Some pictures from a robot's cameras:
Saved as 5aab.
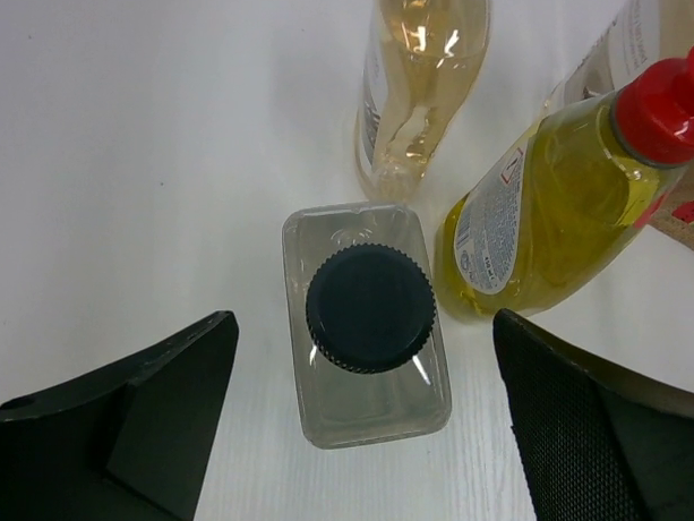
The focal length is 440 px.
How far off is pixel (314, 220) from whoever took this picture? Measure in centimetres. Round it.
14
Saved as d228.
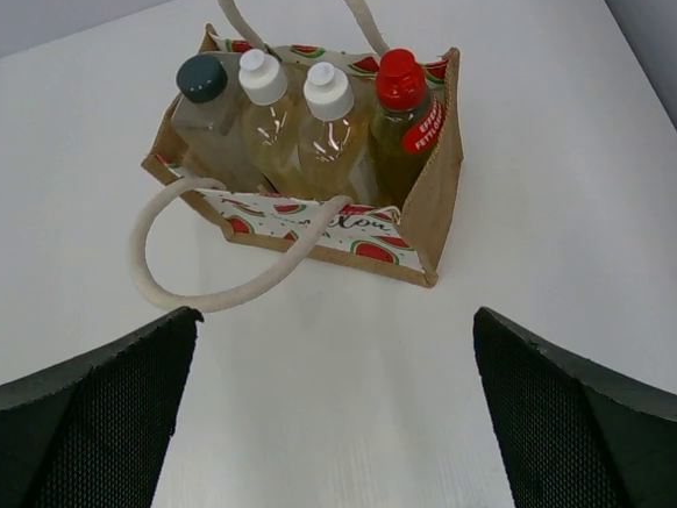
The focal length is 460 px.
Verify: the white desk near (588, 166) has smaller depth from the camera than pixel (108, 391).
no
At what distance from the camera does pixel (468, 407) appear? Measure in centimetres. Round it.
38
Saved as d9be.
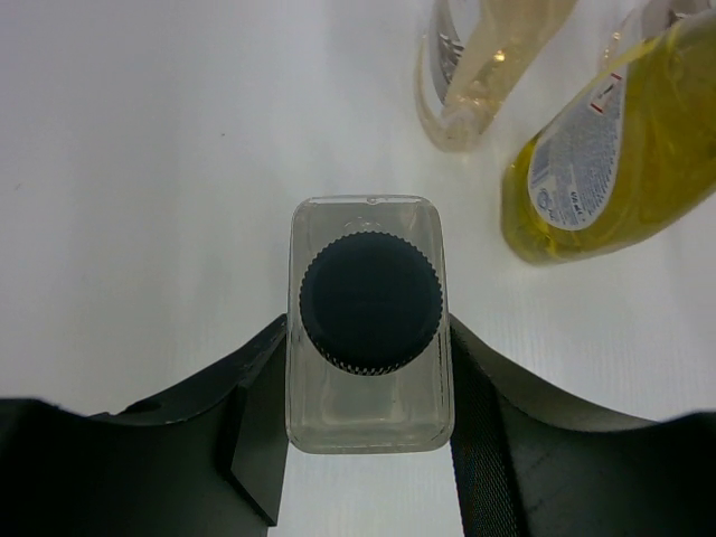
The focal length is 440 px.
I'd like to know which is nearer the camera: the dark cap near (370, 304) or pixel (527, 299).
dark cap near (370, 304)
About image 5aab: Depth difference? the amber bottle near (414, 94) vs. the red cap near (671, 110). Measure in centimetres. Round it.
7
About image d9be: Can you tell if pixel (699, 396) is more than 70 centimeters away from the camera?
no
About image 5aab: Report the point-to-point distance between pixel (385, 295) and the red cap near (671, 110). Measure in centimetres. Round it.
10
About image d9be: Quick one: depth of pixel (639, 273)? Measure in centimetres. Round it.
30
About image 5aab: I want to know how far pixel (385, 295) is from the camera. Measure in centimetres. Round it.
12
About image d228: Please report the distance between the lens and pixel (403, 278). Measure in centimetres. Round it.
42
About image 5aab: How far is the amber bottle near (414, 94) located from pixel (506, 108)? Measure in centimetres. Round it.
18
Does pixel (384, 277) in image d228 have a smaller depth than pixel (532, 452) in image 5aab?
no
